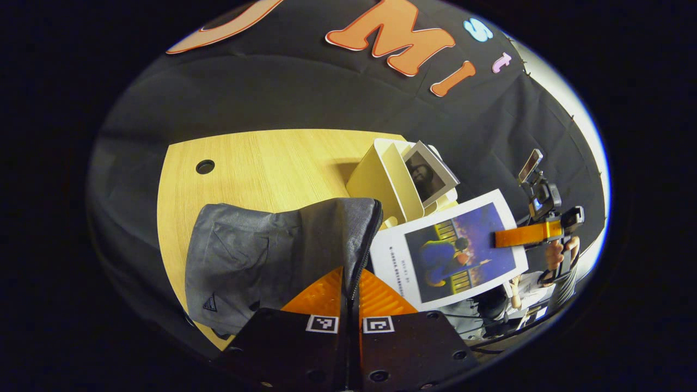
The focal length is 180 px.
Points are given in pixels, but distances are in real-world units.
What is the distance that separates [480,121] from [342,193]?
3.328 ft

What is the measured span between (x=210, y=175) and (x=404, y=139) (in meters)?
0.91

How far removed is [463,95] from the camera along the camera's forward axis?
563 mm

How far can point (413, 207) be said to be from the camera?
0.43 m

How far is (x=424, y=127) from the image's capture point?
817 mm

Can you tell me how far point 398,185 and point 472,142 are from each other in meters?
0.87

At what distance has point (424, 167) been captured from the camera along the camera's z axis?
0.43m

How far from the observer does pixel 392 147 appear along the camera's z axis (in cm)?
45.6

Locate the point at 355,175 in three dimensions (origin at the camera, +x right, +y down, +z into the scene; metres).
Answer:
(0.020, -0.077, 0.489)

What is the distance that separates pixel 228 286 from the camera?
0.22 meters

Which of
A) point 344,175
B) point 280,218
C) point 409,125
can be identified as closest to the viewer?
point 280,218

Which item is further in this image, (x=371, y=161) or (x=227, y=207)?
(x=371, y=161)

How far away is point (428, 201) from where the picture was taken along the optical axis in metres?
0.43

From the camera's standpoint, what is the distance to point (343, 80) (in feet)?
1.34

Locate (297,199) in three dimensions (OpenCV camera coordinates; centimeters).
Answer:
(-13.0, 0.0, 43.2)

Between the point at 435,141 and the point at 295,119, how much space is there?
2.654 feet

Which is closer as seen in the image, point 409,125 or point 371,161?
point 371,161

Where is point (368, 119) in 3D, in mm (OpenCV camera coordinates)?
(89, -387, 668)

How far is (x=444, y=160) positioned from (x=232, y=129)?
117.5 cm

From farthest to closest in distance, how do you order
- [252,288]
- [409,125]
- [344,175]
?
[409,125] > [344,175] > [252,288]

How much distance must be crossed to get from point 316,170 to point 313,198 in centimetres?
11.5

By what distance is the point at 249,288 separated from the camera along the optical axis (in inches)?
9.38

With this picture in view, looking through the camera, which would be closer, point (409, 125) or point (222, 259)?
point (222, 259)
